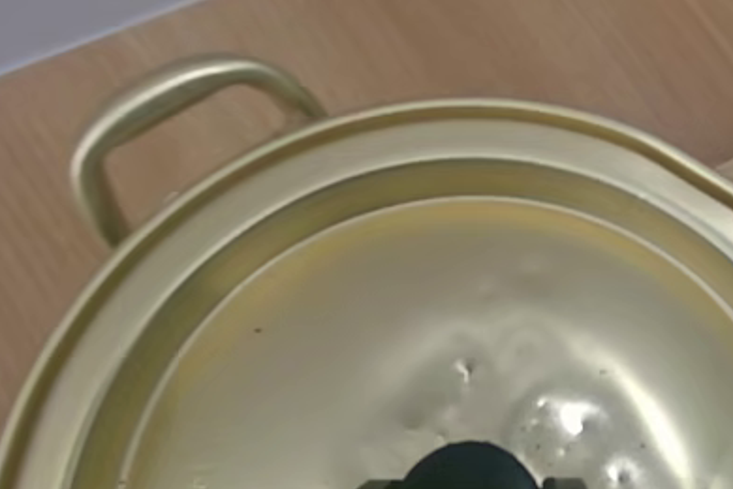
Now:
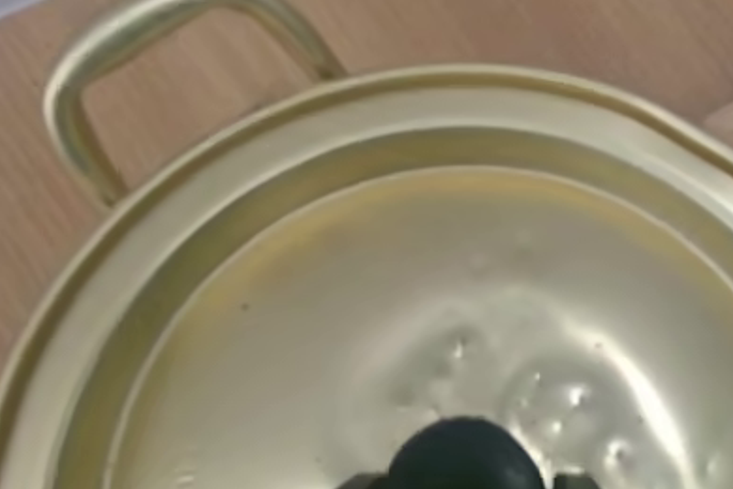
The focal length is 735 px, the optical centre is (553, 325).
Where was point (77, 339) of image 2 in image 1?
[86, 381]
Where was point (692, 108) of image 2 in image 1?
hidden
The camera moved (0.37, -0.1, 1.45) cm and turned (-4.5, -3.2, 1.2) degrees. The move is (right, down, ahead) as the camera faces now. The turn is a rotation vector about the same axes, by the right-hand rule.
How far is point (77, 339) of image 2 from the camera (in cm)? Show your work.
Match in image 1: (86, 381)
Lens distortion: small
Corrected for the turn = (86, 381) rotated by (4.5, 3.2, -1.2) degrees = (144, 331)
Shift in x = 144 − 77 = 67 px
Pixels from centre = 144 − 553 = -409 px
Depth = (focal length × move right − pixels from centre × move ahead) ÷ shift = (735 × 0.37 − (-409) × 1.45) ÷ 67 = (271.95 − (-593.05)) ÷ 67 = 865 ÷ 67 = 12.9 cm
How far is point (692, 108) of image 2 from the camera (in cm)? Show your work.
Match in image 1: hidden, so can't triangulate
Depth by eye ≈ 23.2 cm
